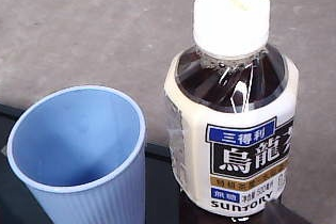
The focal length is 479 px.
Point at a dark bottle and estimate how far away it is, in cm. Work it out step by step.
Location: (232, 158)
Edges: (169, 131), (290, 145)
Size in pixels = √((290 - 169)² + (145 - 131)²) = 122 px
Real size ≈ 5.6 cm
Depth = focal length × real size / size in pixels = 479 × 5.6 / 122 = 22.0 cm
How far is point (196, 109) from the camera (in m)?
0.21
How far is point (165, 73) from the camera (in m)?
0.47
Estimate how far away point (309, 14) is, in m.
0.51
